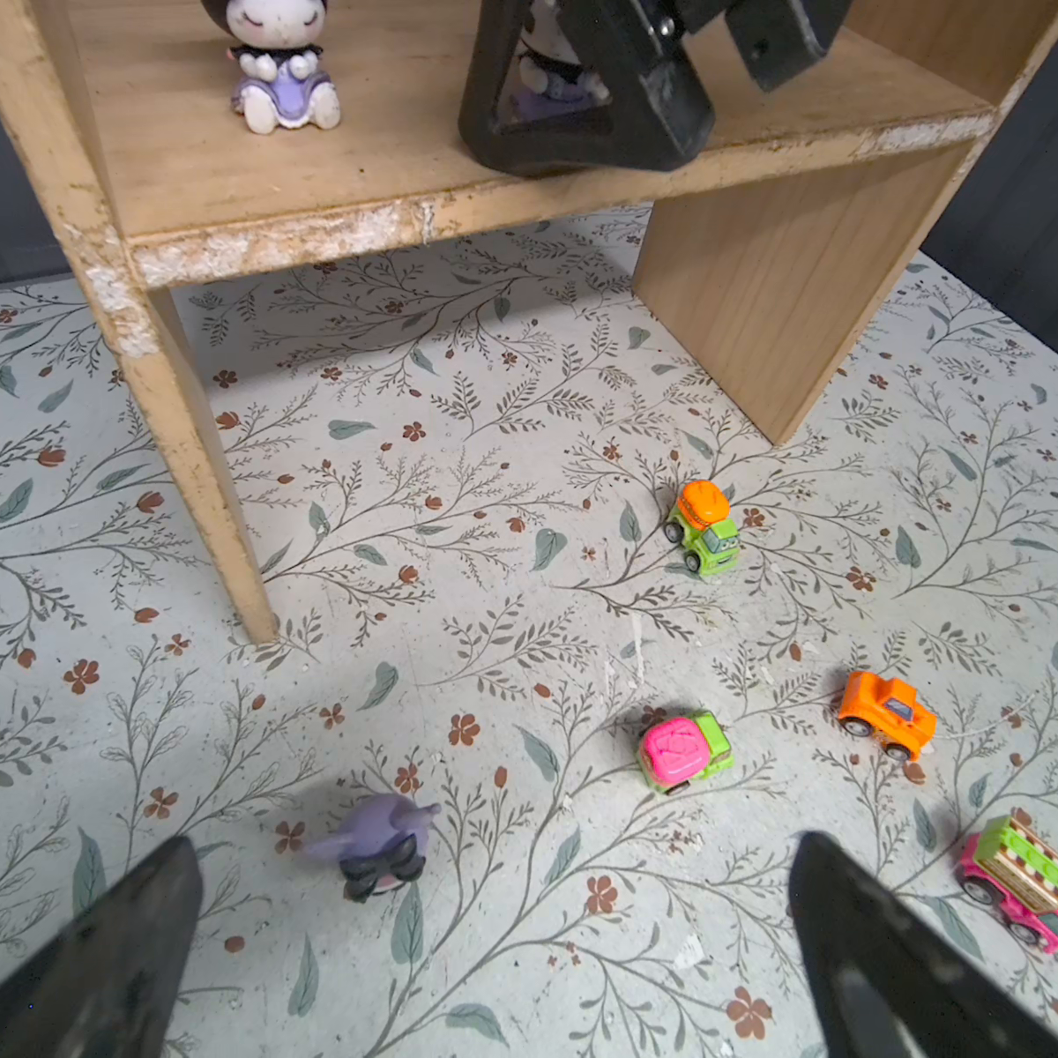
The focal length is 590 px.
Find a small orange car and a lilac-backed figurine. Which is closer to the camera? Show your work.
Small orange car: at (883, 711), depth: about 31.7 cm
Lilac-backed figurine: at (378, 843), depth: about 23.3 cm
Depths: 23.3 < 31.7
Answer: lilac-backed figurine
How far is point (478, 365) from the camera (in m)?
0.466
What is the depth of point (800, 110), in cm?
25.1
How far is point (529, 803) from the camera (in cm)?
29.5
